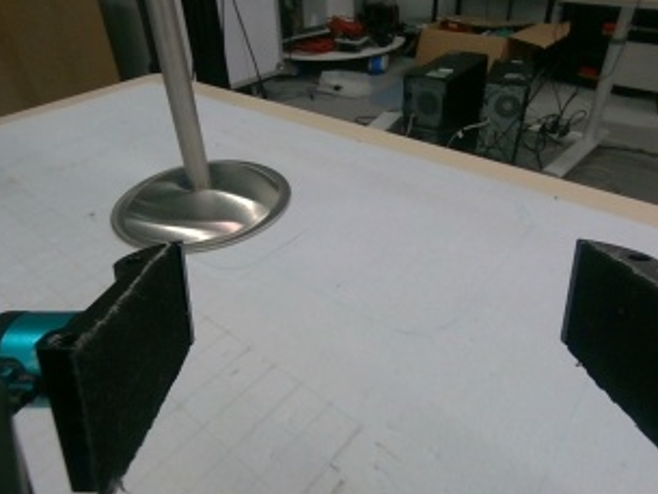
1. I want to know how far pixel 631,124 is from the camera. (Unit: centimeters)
About 200.6cm
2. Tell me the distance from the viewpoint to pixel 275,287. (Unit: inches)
About 11.9in
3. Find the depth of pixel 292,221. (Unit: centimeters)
About 36.4cm
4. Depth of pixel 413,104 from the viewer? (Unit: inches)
About 67.0in
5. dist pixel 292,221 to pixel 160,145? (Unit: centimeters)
About 22.0cm
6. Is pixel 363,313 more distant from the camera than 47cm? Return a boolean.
False
